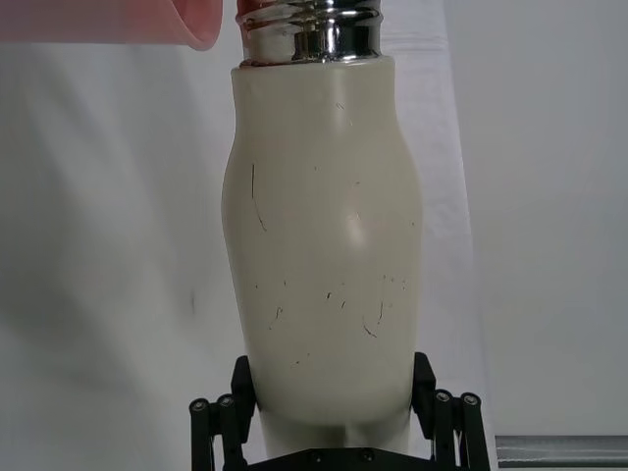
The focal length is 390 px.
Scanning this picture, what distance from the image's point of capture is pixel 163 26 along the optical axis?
0.11m

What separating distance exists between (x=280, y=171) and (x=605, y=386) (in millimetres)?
776

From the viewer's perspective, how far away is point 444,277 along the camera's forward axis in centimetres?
53.5

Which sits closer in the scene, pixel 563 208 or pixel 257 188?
pixel 257 188

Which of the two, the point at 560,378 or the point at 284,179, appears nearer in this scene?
the point at 284,179

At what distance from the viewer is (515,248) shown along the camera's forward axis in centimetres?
66.0

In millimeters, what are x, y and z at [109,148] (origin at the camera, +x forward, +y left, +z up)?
(194, 105, 47)

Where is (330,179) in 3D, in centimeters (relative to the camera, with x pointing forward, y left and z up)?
(10.2, -0.4, 1.7)

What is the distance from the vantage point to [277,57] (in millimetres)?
97

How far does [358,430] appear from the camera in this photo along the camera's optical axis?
5.66 inches

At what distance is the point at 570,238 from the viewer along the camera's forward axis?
650 mm

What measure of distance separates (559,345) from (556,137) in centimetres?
35.3

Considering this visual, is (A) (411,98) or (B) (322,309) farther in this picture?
(A) (411,98)

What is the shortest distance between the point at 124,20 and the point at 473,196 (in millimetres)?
632

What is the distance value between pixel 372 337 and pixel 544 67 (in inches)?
28.49

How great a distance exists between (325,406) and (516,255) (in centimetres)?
62.3

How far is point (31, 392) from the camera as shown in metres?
0.14

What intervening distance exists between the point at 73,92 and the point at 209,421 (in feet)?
0.50

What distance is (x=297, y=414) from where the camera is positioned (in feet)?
0.47

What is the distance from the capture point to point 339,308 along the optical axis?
4.68 inches

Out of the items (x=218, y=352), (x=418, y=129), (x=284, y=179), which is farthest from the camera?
(x=418, y=129)

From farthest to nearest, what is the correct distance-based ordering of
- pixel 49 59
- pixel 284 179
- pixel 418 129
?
pixel 418 129 → pixel 49 59 → pixel 284 179

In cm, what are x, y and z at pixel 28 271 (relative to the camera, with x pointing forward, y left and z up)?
(14.2, 10.6, -1.1)
